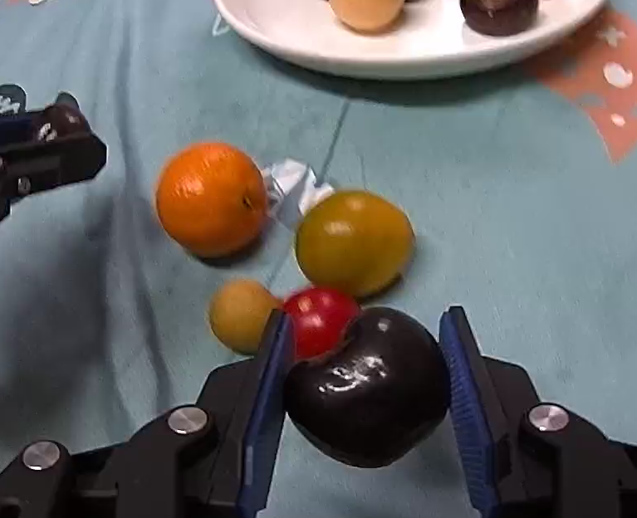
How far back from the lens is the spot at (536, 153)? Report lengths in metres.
0.208 m

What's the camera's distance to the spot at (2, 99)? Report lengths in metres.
0.334 m

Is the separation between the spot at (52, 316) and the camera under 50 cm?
yes

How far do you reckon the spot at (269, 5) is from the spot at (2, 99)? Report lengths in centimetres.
22.6 cm

